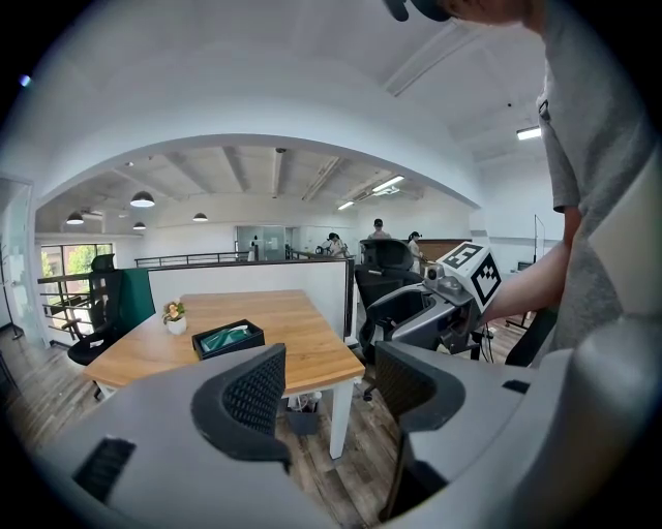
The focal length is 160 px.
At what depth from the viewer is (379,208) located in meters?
5.549

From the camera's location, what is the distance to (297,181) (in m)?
5.066

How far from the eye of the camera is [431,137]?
6.252 ft

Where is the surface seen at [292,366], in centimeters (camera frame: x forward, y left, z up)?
(44.1, 12.2, -32.1)

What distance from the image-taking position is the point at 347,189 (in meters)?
5.428

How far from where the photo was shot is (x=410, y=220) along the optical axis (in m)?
4.510

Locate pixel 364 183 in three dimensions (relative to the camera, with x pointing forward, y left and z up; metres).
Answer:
(4.675, -1.104, 2.684)

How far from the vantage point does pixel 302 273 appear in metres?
1.351

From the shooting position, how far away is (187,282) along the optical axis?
101.6 centimetres

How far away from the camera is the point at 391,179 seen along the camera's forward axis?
11.568 ft

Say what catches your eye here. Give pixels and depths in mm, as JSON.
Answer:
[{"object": "box", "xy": [228, 338], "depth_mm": 420}]

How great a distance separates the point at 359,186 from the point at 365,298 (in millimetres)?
4856

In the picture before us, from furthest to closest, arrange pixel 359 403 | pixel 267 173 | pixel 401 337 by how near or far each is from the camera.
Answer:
pixel 267 173 → pixel 359 403 → pixel 401 337

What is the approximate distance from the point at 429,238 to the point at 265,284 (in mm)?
4411

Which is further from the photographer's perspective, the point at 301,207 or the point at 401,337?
the point at 301,207

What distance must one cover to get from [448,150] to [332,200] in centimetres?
441.8

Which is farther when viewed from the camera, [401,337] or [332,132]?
[332,132]

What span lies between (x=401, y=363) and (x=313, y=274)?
1.339 m
